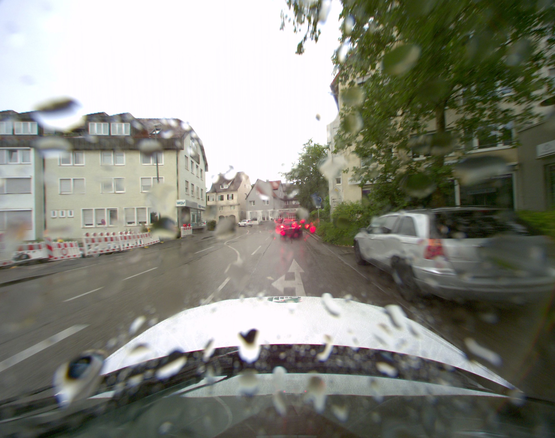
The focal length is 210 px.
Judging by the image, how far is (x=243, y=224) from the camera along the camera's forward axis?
45865 millimetres

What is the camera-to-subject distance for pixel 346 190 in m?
15.3

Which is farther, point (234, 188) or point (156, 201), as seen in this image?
point (234, 188)

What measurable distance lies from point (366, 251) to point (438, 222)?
272 cm

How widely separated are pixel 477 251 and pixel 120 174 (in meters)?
26.4

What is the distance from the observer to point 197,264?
757cm

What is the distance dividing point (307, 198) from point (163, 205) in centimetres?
1559

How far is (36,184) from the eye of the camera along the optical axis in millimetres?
19640

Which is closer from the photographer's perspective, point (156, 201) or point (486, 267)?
point (486, 267)

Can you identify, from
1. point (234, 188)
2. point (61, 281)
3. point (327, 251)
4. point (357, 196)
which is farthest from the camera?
point (234, 188)

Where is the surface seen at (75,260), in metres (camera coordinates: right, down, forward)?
(-10.73, 2.19, 10.80)

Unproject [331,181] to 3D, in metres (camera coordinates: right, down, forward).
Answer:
(5.59, -3.92, 23.02)

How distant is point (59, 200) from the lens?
20.3m

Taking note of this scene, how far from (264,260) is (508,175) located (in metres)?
13.2

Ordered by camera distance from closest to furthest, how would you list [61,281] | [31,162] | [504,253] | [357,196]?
[504,253] → [61,281] → [357,196] → [31,162]

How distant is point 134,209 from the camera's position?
822 inches

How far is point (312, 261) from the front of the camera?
742 cm

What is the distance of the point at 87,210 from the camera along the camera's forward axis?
20.6m

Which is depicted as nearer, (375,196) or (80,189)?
(375,196)

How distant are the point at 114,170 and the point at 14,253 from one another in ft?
48.6

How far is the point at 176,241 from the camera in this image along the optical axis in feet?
57.1

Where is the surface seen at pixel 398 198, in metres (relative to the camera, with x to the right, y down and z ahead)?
(4.78, -0.78, 8.49)

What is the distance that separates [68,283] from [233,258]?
905 centimetres
